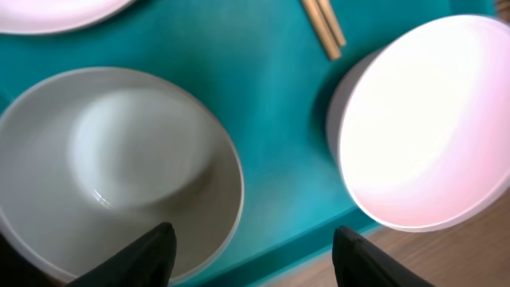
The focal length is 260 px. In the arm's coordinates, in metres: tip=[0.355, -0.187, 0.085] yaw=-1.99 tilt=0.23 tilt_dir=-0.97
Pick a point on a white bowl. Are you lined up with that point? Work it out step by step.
White bowl: at (119, 160)
Going straight down, the gripper lands at: (239, 158)
Error right in the image ≈ -0.078 m
Error up in the image ≈ 0.003 m
Image right, in the arm's axes = (cos(yaw), sin(yaw)) = (cos(-1.99), sin(-1.99)) = (-0.407, -0.913)
Image up, in the arm's axes = (-sin(yaw), cos(yaw)) = (0.913, -0.407)
Move = error right × image right + error up × image up = -0.078 × (-0.407, -0.913) + 0.003 × (0.913, -0.407) = (0.034, 0.070) m
Goal = tip + move = (0.355, -0.187) + (0.034, 0.070) = (0.389, -0.117) m
Distance to move = √(0.034² + 0.070²) = 0.078 m
Lined up (within 0.02 m)? 0.078 ≥ 0.02, so no
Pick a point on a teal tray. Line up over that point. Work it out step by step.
Teal tray: at (233, 48)
Going straight down, the gripper lands at: (239, 158)
Error right in the image ≈ -0.004 m
Error up in the image ≈ 0.073 m
Image right, in the arm's axes = (cos(yaw), sin(yaw)) = (cos(-1.99), sin(-1.99)) = (-0.407, -0.913)
Image up, in the arm's axes = (-sin(yaw), cos(yaw)) = (0.913, -0.407)
Move = error right × image right + error up × image up = -0.004 × (-0.407, -0.913) + 0.073 × (0.913, -0.407) = (0.068, -0.026) m
Goal = tip + move = (0.355, -0.187) + (0.068, -0.026) = (0.423, -0.213) m
Distance to move = √(0.068² + (-0.026)²) = 0.073 m
Lined up before moving (within 0.02 m)? 0.073 ≥ 0.02, so no
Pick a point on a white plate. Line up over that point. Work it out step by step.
White plate: at (29, 16)
Going straight down, the gripper lands at: (239, 158)
Error right in the image ≈ -0.112 m
Error up in the image ≈ 0.086 m
Image right, in the arm's axes = (cos(yaw), sin(yaw)) = (cos(-1.99), sin(-1.99)) = (-0.407, -0.913)
Image up, in the arm's axes = (-sin(yaw), cos(yaw)) = (0.913, -0.407)
Move = error right × image right + error up × image up = -0.112 × (-0.407, -0.913) + 0.086 × (0.913, -0.407) = (0.124, 0.067) m
Goal = tip + move = (0.355, -0.187) + (0.124, 0.067) = (0.479, -0.120) m
Distance to move = √(0.124² + 0.067²) = 0.141 m
Lined up before moving (within 0.02 m)? 0.141 ≥ 0.02, so no
